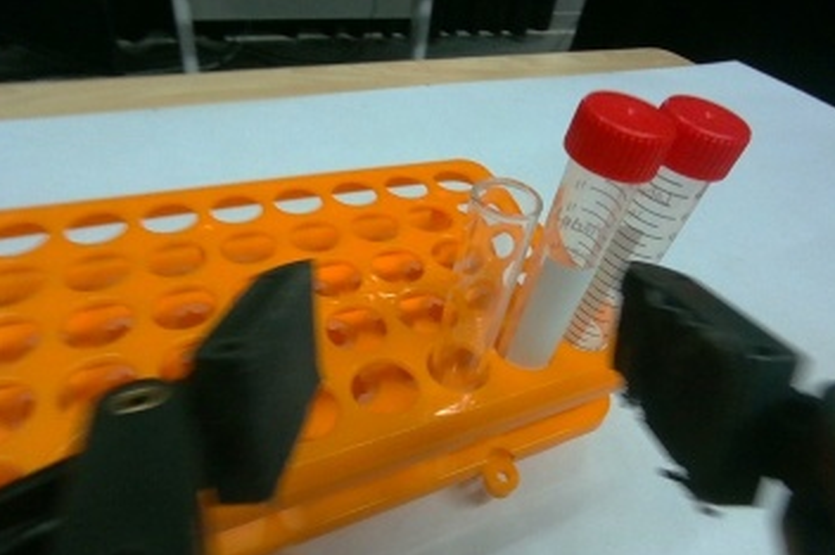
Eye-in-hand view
If you had to point to where the orange rack located at (x=74, y=292) is, would you point right or left of centre? Left
Sliding the camera sideways to get the orange rack located at (x=74, y=292) out of the shot quickest, which way should it move, right or left? Right
Looking at a transparency of this image from the side where it reads correctly, is the red cap located at (x=620, y=134) to the right or left? Right
